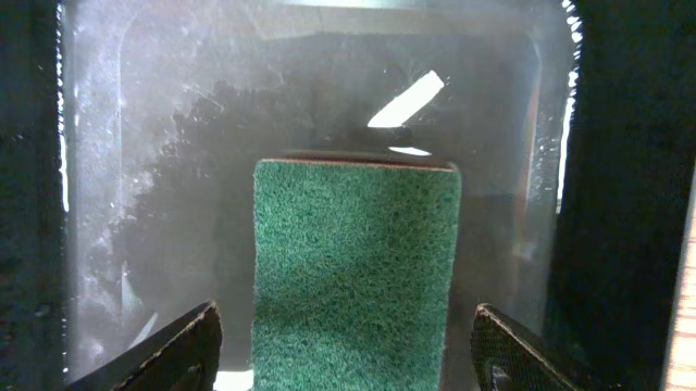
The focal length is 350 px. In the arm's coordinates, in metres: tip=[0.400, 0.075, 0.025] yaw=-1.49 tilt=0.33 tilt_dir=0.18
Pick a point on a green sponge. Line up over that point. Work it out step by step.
Green sponge: at (353, 270)
Where the gripper would land: (344, 323)
Gap right in the picture ~ 0.003 m
Gap up in the picture ~ 0.015 m
Picture right, in the arm's axes = (cos(yaw), sin(yaw)) = (cos(-1.49), sin(-1.49)) = (0.081, -0.997)
Picture up, in the arm's axes = (-sin(yaw), cos(yaw)) = (0.997, 0.081)
Move = gap right * picture right + gap up * picture up = 0.003 * (0.081, -0.997) + 0.015 * (0.997, 0.081) = (0.015, -0.002) m
Goal = tip + move = (0.400, 0.075) + (0.015, -0.002) = (0.415, 0.073) m
Distance to move = sqrt(0.015**2 + (-0.002)**2) = 0.015 m
Lined up already (within 0.02 m)? 0.015 < 0.02, so yes
